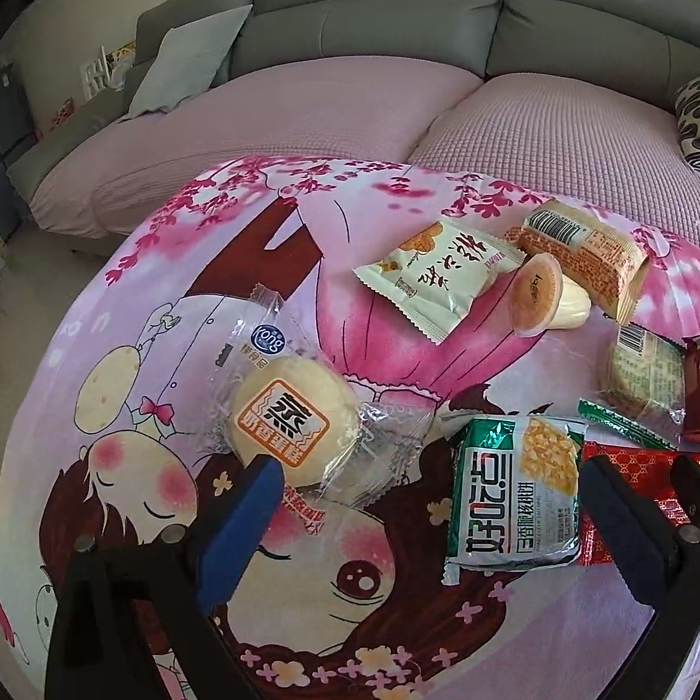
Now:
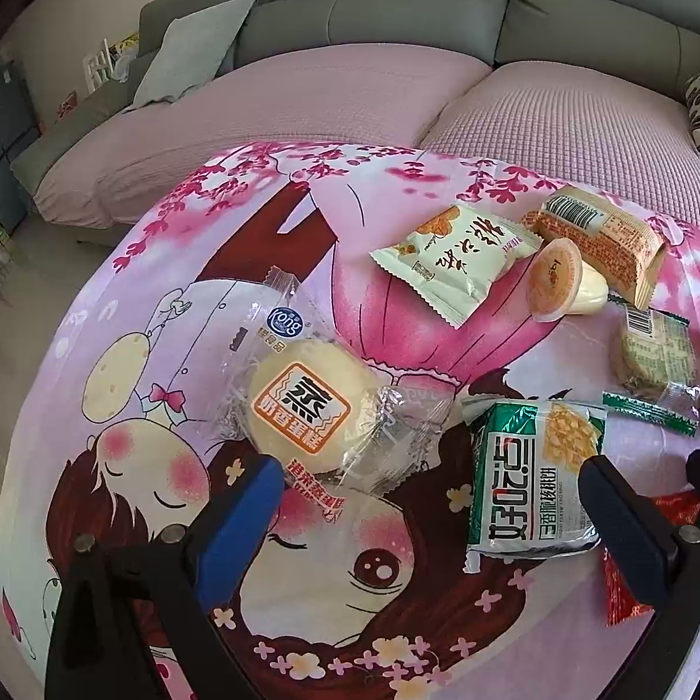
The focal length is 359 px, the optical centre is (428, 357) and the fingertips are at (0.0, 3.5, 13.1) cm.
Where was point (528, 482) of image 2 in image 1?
[505, 496]
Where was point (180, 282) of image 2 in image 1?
[170, 297]
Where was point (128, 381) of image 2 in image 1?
[119, 393]
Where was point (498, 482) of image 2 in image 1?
[475, 496]
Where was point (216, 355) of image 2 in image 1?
[203, 370]
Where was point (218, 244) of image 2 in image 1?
[207, 260]
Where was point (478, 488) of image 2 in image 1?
[456, 502]
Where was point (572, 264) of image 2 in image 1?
[552, 279]
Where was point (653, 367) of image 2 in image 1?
[636, 383]
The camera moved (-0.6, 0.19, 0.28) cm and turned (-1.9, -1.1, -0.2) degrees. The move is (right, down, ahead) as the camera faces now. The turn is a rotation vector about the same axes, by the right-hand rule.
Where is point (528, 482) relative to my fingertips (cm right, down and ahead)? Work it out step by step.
Same point in image 1: (505, 496)
Lens distortion: too large to triangulate
Depth: about 12.8 cm
Right of the camera: about 3.8 cm
Down from the camera: about 4.8 cm
From the fingertips = (right, down, depth) - fingertips = (3.8, 4.8, 12.8) - (0.0, 3.5, 13.1) = (3.8, 1.3, -0.3) cm
Between the fingers? maybe
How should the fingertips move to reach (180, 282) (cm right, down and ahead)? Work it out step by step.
Same point in image 1: (170, 297)
Lens distortion: too large to triangulate
Depth: about 19.6 cm
Right of the camera: about -16.7 cm
Down from the camera: about -5.1 cm
From the fingertips = (right, down, depth) - fingertips = (-16.7, -5.1, 19.6) - (0.0, 3.5, 13.1) = (-16.7, -8.6, 6.5) cm
Between the fingers? no
